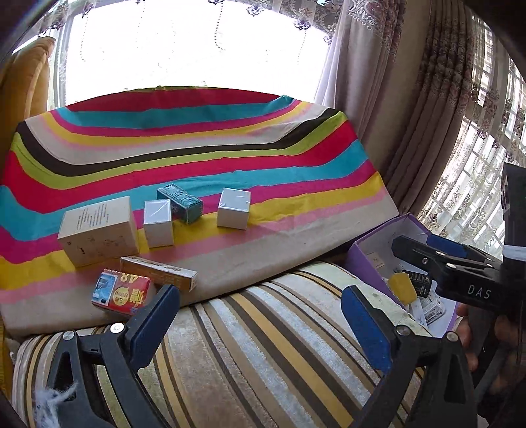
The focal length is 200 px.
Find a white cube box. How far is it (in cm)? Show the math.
Position in the image: (234, 202)
Opposite edges: (231, 227), (236, 189)
Size in the image = sqrt((236 - 231)^2 + (227 - 189)^2) = 38 px
Physical size: about 5.2 cm
Distance from the camera = focal length * physical size / size in the image = 200 * 5.2 / 38 = 27.4 cm
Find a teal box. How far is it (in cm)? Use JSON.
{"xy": [187, 207], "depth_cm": 24.1}
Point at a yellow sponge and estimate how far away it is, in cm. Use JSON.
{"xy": [400, 285], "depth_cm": 30.4}
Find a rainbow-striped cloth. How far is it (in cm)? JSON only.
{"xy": [318, 192], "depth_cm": 39.5}
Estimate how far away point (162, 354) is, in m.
0.117
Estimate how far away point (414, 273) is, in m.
0.355
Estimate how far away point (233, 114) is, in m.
0.612
